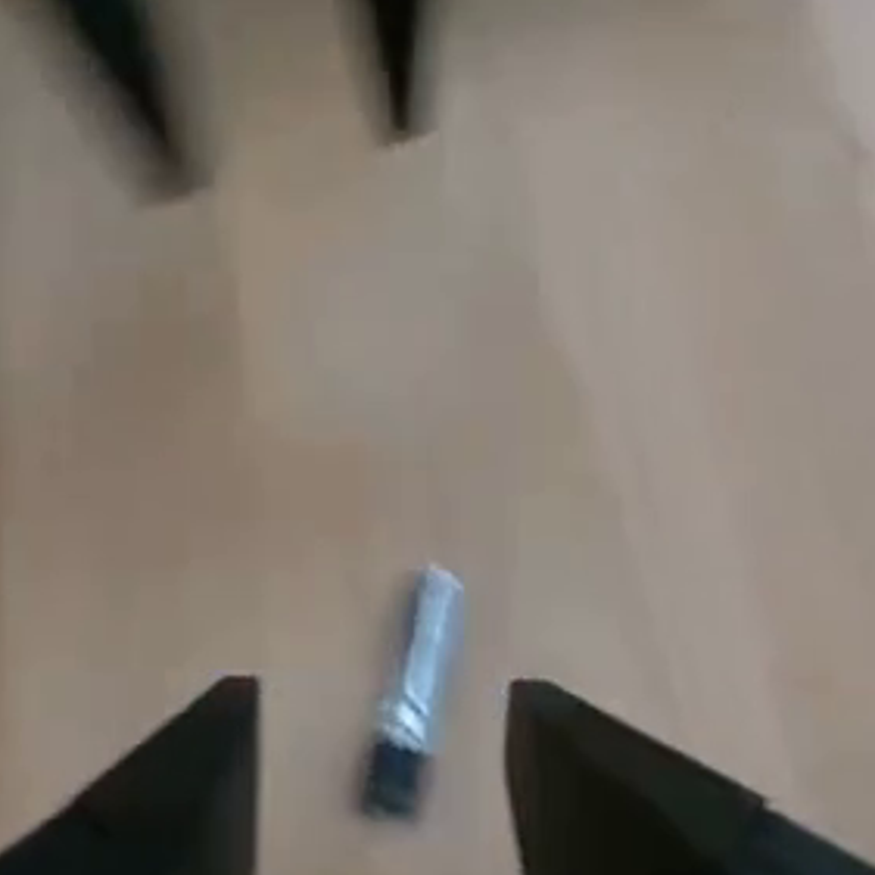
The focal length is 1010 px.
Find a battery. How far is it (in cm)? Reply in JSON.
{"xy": [418, 689], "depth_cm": 18.0}
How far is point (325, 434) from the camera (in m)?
0.198
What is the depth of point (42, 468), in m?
0.194
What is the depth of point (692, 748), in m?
0.180
